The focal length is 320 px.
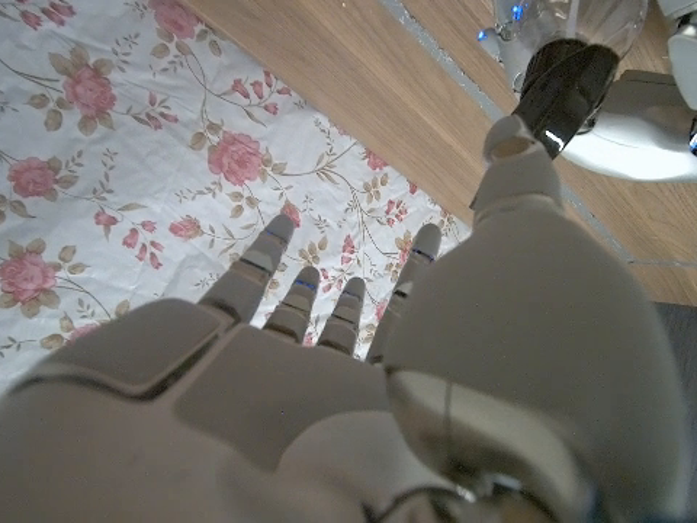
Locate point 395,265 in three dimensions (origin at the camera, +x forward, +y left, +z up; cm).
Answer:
(69.1, -10.3, -0.8)

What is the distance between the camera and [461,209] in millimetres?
702

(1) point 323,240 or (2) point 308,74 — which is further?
(1) point 323,240

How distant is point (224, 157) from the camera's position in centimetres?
52.6

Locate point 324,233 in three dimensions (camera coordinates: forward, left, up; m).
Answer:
(0.616, 0.044, 0.049)

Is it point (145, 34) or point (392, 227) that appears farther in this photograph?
point (392, 227)

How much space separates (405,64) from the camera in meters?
0.405

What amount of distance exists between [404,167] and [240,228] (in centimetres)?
32.8

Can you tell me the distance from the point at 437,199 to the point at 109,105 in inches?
22.85

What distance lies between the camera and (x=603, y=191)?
0.460 m

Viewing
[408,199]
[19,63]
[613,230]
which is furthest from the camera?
[408,199]

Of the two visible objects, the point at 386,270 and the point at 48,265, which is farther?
the point at 386,270

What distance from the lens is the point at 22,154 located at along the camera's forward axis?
42.7cm

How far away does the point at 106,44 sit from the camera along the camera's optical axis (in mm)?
459

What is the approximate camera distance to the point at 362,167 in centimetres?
63.8

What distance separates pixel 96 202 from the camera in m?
0.457

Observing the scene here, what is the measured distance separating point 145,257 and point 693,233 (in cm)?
81.3

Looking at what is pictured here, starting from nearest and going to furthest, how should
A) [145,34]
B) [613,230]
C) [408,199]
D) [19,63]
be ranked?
[19,63] → [145,34] → [613,230] → [408,199]

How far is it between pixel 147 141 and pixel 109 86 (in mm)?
75

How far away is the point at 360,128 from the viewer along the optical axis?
0.576 metres

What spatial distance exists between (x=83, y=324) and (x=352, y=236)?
43.7 centimetres

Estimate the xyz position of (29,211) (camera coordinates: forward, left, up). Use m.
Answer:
(0.431, 0.406, 0.058)

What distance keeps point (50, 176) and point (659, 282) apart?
3.447ft
